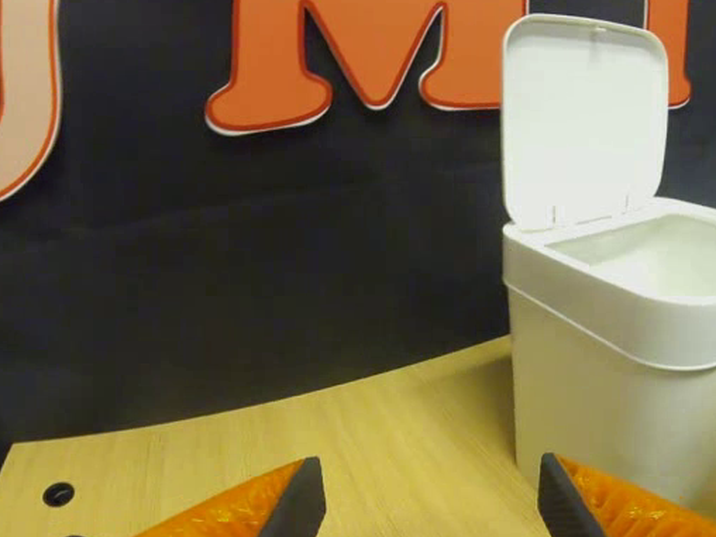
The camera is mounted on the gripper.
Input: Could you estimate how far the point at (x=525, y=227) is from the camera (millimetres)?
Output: 320 mm
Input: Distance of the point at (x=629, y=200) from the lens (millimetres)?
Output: 350 mm
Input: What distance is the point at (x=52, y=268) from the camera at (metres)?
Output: 0.37 m
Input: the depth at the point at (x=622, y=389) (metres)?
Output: 0.21 m
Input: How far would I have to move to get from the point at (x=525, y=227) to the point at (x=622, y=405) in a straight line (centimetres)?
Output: 16 cm
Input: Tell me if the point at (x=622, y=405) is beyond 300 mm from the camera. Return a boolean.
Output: false
